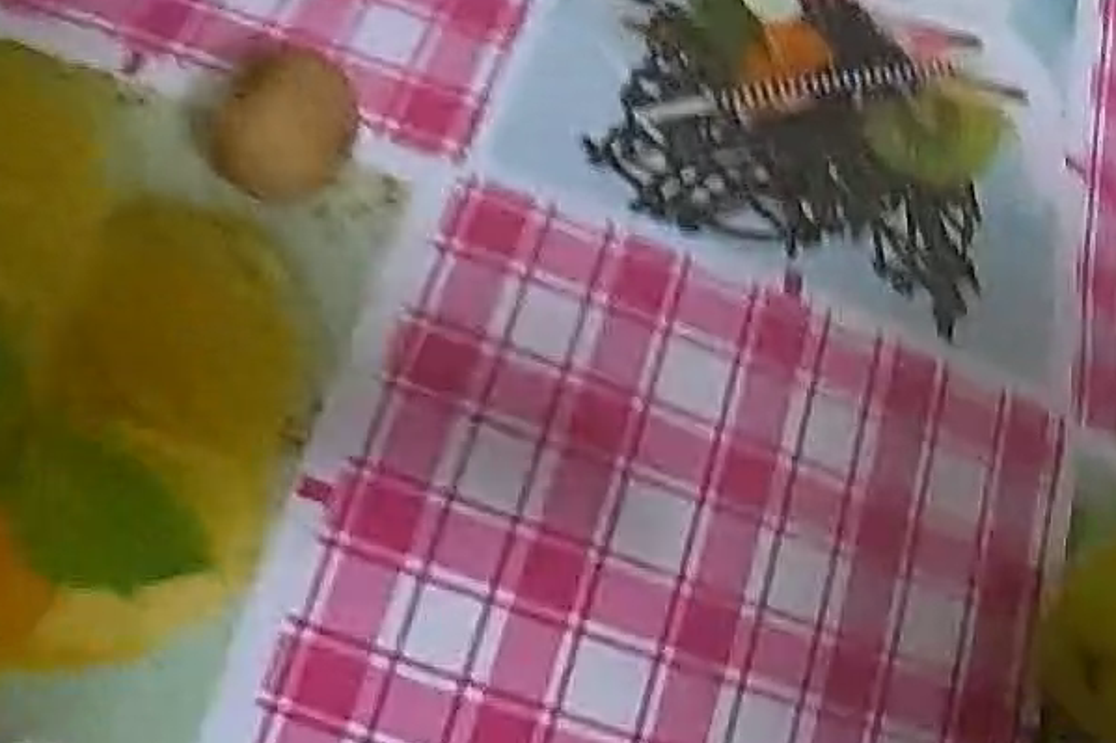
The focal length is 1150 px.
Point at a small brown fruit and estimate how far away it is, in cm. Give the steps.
Position in the image: (287, 110)
Edges: (248, 195), (323, 58)
Span in pixels = √((323 - 248)² + (195 - 58)²) = 156 px
True span ≈ 2.4 cm
Distance = focal length · true span / span in pixels = 1150 · 2.4 / 156 = 17.7 cm
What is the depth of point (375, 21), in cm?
19.4
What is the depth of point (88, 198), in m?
0.171
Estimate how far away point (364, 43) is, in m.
0.192
